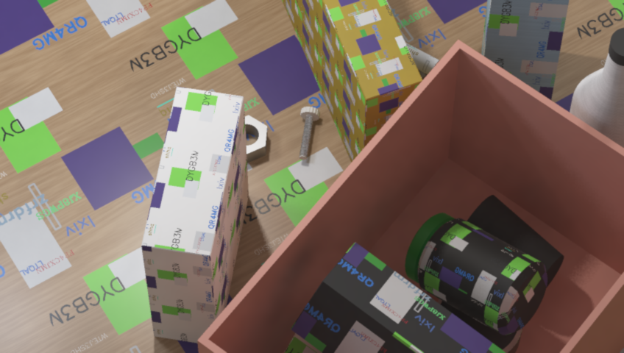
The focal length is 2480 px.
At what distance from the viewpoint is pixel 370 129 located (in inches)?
92.39

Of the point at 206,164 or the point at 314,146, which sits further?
the point at 314,146

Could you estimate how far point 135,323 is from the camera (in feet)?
7.83

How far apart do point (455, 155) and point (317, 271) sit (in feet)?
0.74

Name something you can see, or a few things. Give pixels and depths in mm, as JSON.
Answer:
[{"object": "box", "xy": [196, 213], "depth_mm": 2216}]

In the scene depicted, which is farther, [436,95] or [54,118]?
[54,118]

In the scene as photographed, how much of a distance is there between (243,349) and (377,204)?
204 mm

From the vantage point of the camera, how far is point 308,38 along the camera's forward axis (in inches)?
97.42

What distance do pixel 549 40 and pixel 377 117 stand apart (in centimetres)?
18.8

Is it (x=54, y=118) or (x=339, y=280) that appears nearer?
(x=339, y=280)

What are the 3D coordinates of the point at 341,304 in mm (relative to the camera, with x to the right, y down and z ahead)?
(26, 113, 2182)

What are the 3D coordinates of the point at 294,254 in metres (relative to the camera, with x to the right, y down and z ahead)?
(-0.015, 0.069, 2.211)

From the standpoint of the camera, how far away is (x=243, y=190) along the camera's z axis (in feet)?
7.84

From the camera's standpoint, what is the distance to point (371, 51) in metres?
2.31

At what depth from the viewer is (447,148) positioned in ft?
8.02

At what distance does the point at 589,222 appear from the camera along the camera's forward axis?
2368 millimetres

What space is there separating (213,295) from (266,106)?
29.1 centimetres

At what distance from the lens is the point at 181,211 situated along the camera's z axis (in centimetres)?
221.7
